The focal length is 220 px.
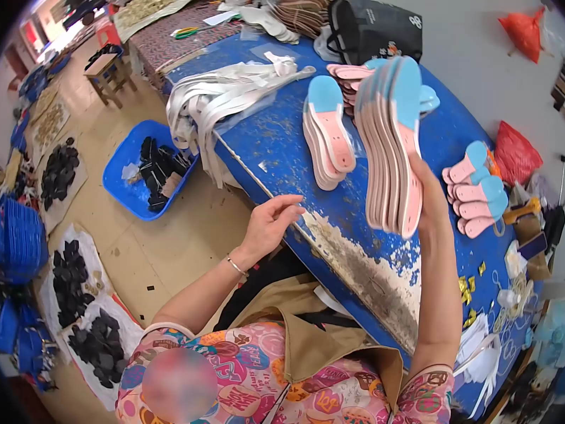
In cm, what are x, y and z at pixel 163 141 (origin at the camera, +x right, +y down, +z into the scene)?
(-78.0, -45.1, 119.9)

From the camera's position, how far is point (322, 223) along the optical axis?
1.499 ft

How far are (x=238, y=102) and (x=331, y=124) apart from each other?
0.824ft

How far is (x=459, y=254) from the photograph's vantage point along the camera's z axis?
1.484ft

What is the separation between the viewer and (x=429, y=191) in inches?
9.32

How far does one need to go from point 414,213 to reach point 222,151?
467mm

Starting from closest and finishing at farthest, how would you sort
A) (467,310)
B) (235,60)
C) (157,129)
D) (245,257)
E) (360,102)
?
(360,102) → (245,257) → (467,310) → (235,60) → (157,129)

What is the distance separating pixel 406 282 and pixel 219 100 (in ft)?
2.12

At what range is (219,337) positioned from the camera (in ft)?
0.75

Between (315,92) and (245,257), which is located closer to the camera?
(245,257)

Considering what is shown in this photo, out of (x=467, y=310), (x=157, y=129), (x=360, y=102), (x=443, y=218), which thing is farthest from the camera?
(x=157, y=129)

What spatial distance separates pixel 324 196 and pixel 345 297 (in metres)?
0.25

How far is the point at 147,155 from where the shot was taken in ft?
3.68

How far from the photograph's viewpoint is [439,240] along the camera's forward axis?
247 millimetres

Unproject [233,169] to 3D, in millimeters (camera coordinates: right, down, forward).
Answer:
(-131, -114, 566)

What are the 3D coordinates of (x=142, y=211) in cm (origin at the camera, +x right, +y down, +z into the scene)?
(-78.8, -0.4, 103.0)

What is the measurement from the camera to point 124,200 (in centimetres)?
105.8

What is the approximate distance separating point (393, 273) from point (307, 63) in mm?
673

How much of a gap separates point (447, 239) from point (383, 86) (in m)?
0.23

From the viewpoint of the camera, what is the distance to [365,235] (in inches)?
17.94

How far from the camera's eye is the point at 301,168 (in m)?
0.49

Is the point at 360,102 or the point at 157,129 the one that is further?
the point at 157,129

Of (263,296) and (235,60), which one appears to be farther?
(235,60)
